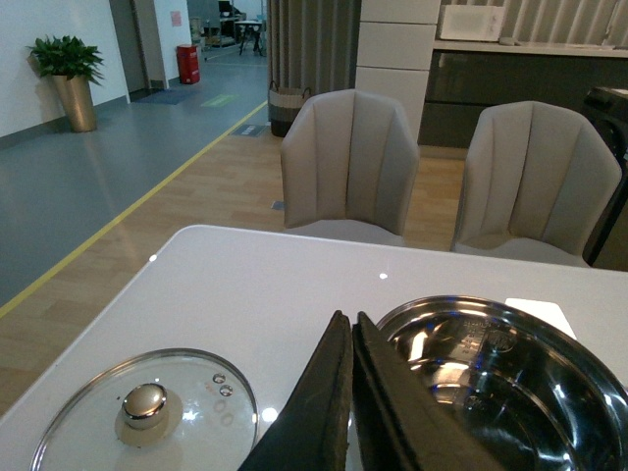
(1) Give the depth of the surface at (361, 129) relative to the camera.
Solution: Close to 1.395 meters.
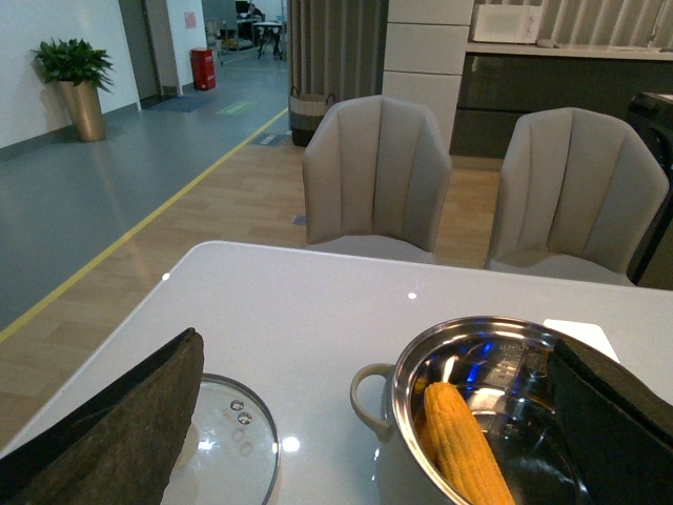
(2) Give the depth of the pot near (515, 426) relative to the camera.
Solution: Close to 0.450 meters.
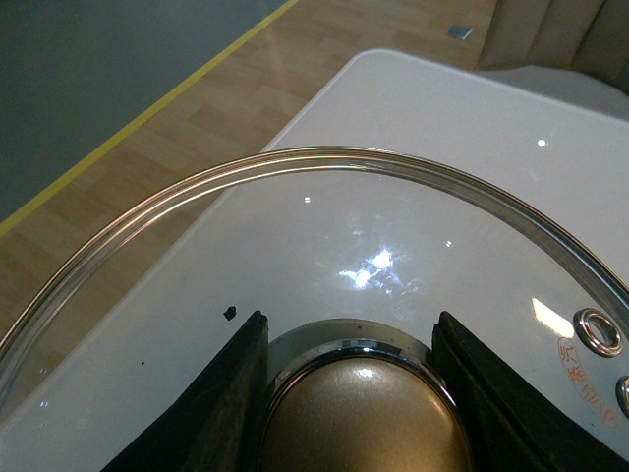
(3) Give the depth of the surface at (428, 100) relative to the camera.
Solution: Close to 0.532 meters.
